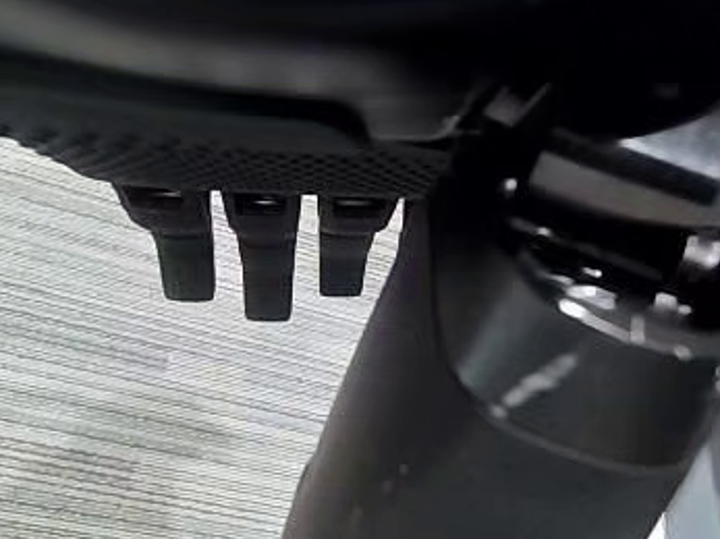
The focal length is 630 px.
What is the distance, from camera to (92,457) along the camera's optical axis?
53.1 centimetres

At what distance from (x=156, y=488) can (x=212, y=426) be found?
0.239ft

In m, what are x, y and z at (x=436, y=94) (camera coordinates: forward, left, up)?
(0.062, -0.007, 0.017)

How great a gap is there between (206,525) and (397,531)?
50.9cm

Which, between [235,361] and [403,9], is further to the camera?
[235,361]

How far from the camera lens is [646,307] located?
0.218 feet

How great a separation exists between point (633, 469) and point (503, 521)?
0.017m

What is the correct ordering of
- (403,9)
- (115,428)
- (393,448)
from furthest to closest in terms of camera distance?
(115,428)
(393,448)
(403,9)

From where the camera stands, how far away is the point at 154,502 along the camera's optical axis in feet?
1.740

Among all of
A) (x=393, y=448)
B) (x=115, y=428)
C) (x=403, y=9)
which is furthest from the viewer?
(x=115, y=428)

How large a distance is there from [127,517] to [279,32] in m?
0.551

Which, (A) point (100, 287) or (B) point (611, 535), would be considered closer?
(B) point (611, 535)

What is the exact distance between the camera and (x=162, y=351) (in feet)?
1.949

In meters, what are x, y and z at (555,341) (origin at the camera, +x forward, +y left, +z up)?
(0.066, -0.020, -0.008)

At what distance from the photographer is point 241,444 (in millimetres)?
577

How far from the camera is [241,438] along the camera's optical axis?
58.0cm

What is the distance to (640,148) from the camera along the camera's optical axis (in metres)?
0.062

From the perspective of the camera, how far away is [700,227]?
6.7cm

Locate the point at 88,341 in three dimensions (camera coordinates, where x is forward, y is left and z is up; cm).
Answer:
(57.7, 25.5, -6.8)

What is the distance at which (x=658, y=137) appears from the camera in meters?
0.062

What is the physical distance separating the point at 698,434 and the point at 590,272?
0.82 inches

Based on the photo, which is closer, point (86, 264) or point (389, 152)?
point (389, 152)

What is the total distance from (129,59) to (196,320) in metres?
0.580
